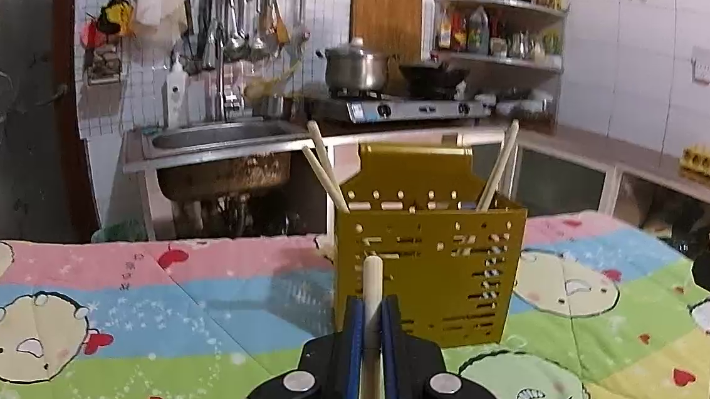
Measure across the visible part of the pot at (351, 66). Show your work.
Real size ≈ 22.9 cm
Edges: (326, 64), (387, 64)
Apparent size = 387 - 326 = 61 px
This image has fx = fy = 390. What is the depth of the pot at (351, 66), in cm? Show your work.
Distance = focal length × real size / apparent size = 390 × 22.9 / 61 = 146.4 cm
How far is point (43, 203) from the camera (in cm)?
115.8
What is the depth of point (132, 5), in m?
1.020
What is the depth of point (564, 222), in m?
0.577
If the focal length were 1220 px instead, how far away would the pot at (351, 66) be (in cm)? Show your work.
Distance = focal length × real size / apparent size = 1220 × 22.9 / 61 = 458.0 cm
